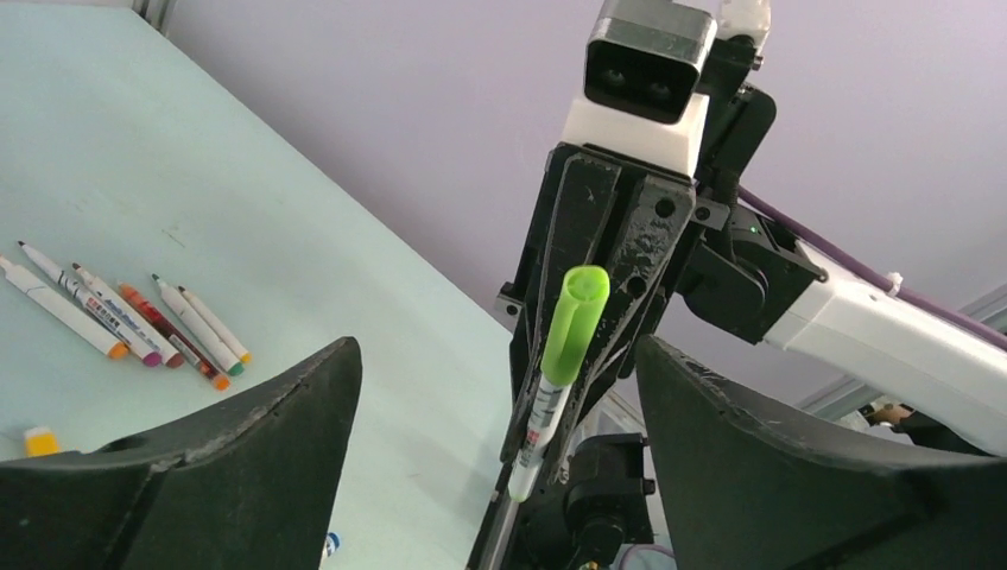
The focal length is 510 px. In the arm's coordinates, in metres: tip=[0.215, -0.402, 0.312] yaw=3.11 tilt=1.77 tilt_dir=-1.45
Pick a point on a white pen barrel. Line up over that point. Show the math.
White pen barrel: pixel (550, 397)
Spot straight below the gripper: (498, 346)
Offset right in the image ≈ 0.027 m
Offset up in the image ≈ 0.000 m
Image right, in the arm's axes = (cos(yaw), sin(yaw)) = (cos(3.11), sin(3.11)) = (-1.000, 0.032)
Image up, in the arm's axes = (-sin(yaw), cos(yaw)) = (-0.032, -1.000)
Move = offset right * image right + offset up * image up = 0.027 * (-1.000, 0.032) + 0.000 * (-0.032, -1.000) = (-0.027, 0.001) m
New position = tip + move = (0.215, -0.402) + (-0.027, 0.001) = (0.188, -0.401) m
Length of the move = sqrt((-0.027)^2 + 0.001^2) = 0.027 m
Already lined up (within 0.02 m)? 0.027 >= 0.02, so no
